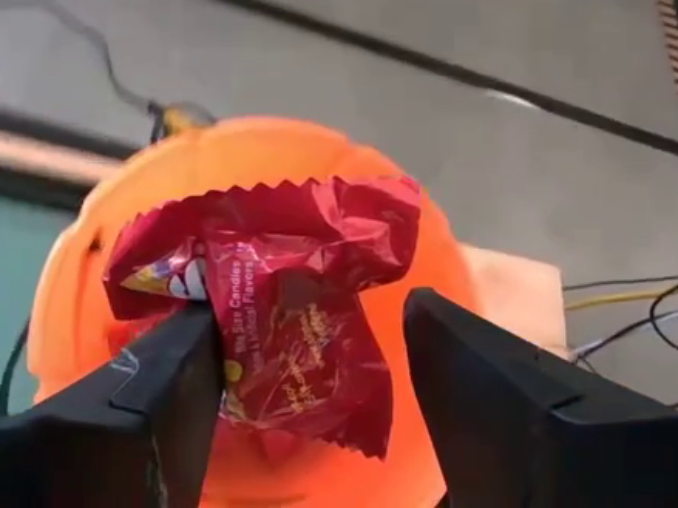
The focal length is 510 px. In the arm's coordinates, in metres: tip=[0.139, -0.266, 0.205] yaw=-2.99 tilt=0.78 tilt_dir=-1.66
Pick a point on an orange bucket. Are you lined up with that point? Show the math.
Orange bucket: at (81, 286)
Spot straight below the gripper: (329, 318)
Offset right in the image ≈ -0.065 m
Offset up in the image ≈ 0.026 m
Image right, in the arm's axes = (cos(yaw), sin(yaw)) = (cos(-2.99), sin(-2.99)) = (-0.989, -0.151)
Image up, in the arm's axes = (-sin(yaw), cos(yaw)) = (0.151, -0.989)
Move = offset right × image right + offset up × image up = -0.065 × (-0.989, -0.151) + 0.026 × (0.151, -0.989) = (0.068, -0.016) m
Goal = tip + move = (0.139, -0.266) + (0.068, -0.016) = (0.207, -0.282) m
Length of the move = √(0.068² + (-0.016)²) = 0.070 m
Lined up (within 0.02 m)? 0.070 ≥ 0.02, so no
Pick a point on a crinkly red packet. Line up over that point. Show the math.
Crinkly red packet: at (289, 300)
Spot straight below the gripper: (329, 318)
Offset right in the image ≈ -0.013 m
Offset up in the image ≈ -0.001 m
Image right, in the arm's axes = (cos(yaw), sin(yaw)) = (cos(-2.99), sin(-2.99)) = (-0.989, -0.151)
Image up, in the arm's axes = (-sin(yaw), cos(yaw)) = (0.151, -0.989)
Move = offset right × image right + offset up × image up = -0.013 × (-0.989, -0.151) + (-0.001) × (0.151, -0.989) = (0.013, 0.003) m
Goal = tip + move = (0.139, -0.266) + (0.013, 0.003) = (0.152, -0.263) m
Length of the move = √(0.013² + 0.003²) = 0.013 m
Lined up to begin with (within 0.02 m)? 0.013 < 0.02, so yes
